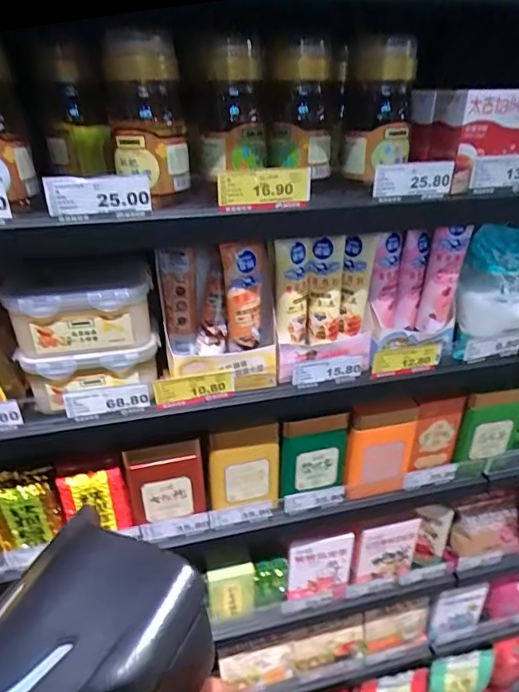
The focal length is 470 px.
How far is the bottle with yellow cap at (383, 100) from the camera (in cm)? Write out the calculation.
Endpoints: (384, 35), (371, 183)
True size: about 16.1 cm
Size in the image = sqrt((384 - 371)^2 + (183 - 35)^2) = 149 px
Distance = focal length * true size / size in the image = 470 * 16.1 / 149 = 50.8 cm
